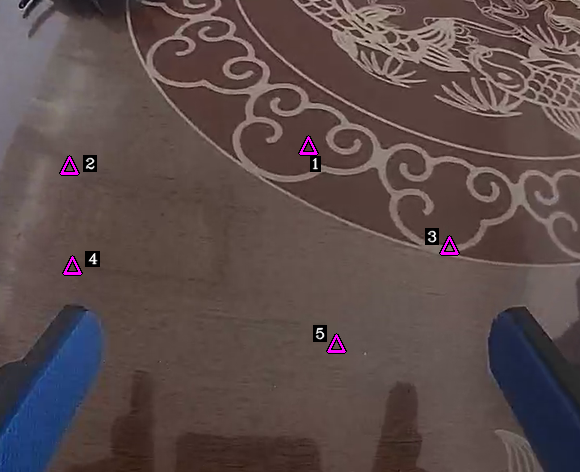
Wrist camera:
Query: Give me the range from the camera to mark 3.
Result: approx. 174mm
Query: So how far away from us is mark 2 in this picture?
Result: approx. 177mm
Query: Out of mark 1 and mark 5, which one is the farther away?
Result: mark 1
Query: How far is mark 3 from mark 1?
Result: approx. 66mm
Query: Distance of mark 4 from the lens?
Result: approx. 159mm
